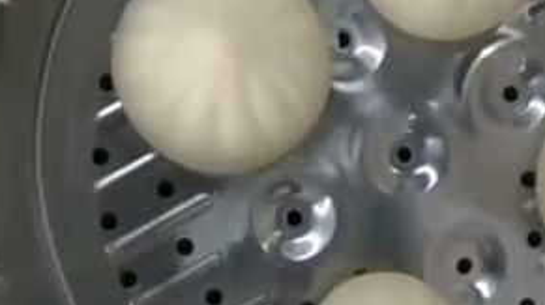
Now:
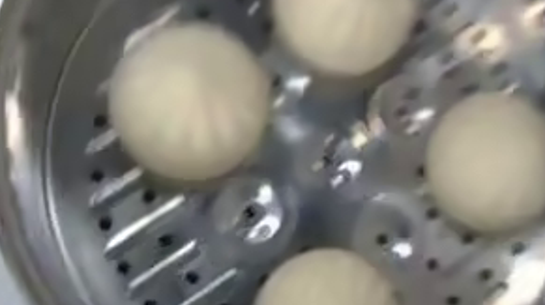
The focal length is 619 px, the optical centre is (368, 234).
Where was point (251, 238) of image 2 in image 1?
[290, 254]
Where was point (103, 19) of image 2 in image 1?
out of view
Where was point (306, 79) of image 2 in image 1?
[383, 43]
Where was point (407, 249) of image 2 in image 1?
[495, 283]
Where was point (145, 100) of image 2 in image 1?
[157, 60]
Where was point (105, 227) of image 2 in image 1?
[109, 225]
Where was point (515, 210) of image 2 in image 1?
out of view
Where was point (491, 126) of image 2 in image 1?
out of view
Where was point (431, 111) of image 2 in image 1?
out of view
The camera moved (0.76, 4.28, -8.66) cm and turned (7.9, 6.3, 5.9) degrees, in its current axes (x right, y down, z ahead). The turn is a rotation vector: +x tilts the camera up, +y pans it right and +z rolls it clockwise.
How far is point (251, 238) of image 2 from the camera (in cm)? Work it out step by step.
Match in image 1: (290, 254)
Lens distortion: small
Corrected for the turn = (290, 254) rotated by (-7.9, -6.3, -5.9) degrees = (225, 353)
Disparity in y = 353 - 238 = 115 px
Pixels from centre = 353 - 234 = 119 px
Depth = (focal length · move down - pixels from centre · move ahead) / disparity = (619 · 4.28 - 119 · (-8.66)) / 115 = (2649.32 - (-1030.54)) / 115 = 3679.86 / 115 = 32.0 cm
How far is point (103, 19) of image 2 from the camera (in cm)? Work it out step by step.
Match in image 1: out of view, so can't triangulate
Depth ≈ 31.9 cm
